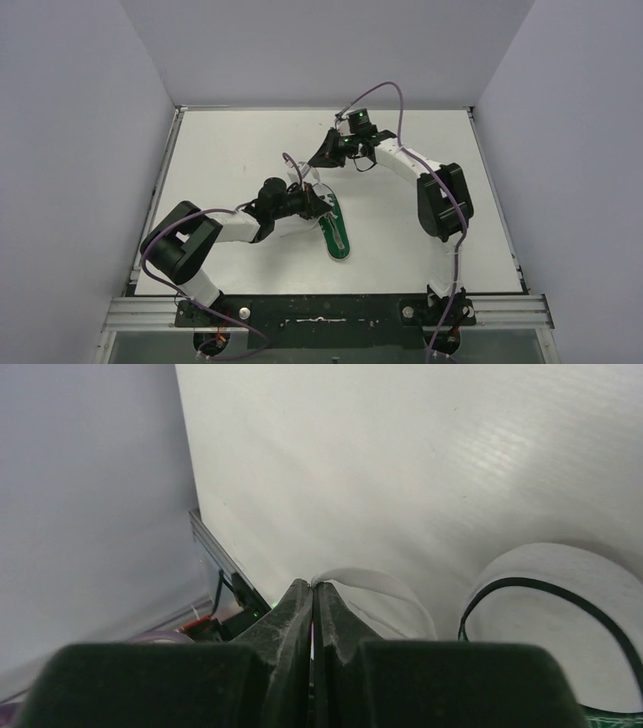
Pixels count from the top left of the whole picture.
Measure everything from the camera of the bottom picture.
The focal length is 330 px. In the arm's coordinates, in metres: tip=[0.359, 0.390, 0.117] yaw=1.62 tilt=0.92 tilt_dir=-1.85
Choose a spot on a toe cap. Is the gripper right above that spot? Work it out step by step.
Toe cap: pixel (562, 622)
Going straight down, the gripper lands at: (442, 516)
Gap right in the image ≈ 0.081 m
Gap up in the image ≈ 0.003 m
Image right, in the arm's axes = (cos(yaw), sin(yaw)) = (cos(1.62), sin(1.62)) = (-0.049, 0.999)
Image up, in the arm's axes = (-sin(yaw), cos(yaw)) = (-0.999, -0.049)
Move = gap right × image right + gap up × image up = 0.081 × (-0.049, 0.999) + 0.003 × (-0.999, -0.049) = (-0.007, 0.081) m
New position = tip + move = (0.359, 0.390) + (-0.007, 0.081) = (0.352, 0.471) m
Length of the move = √((-0.007)² + 0.081²) = 0.081 m
Lined up (within 0.02 m)? 0.081 ≥ 0.02, so no
